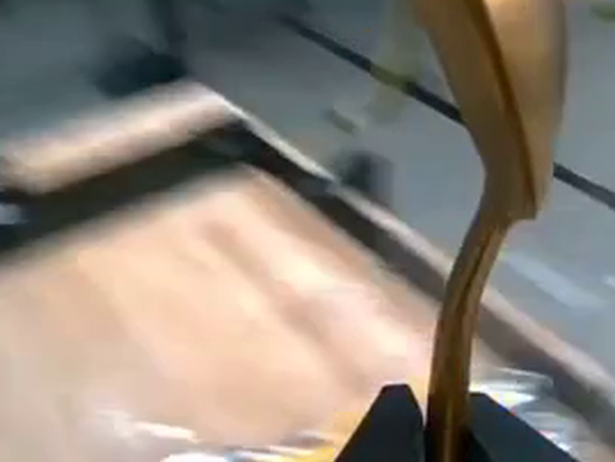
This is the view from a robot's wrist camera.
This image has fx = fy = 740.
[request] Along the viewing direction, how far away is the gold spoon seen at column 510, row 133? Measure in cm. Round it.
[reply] Approximately 8 cm.
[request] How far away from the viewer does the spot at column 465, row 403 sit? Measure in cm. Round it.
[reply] Roughly 9 cm.
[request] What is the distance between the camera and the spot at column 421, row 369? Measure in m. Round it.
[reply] About 0.49 m.
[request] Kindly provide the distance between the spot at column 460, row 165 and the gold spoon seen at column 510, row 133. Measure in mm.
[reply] It comes to 2230 mm.
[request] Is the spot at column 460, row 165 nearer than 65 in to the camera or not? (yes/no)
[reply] no
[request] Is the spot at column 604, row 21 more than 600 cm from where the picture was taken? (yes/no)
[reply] no
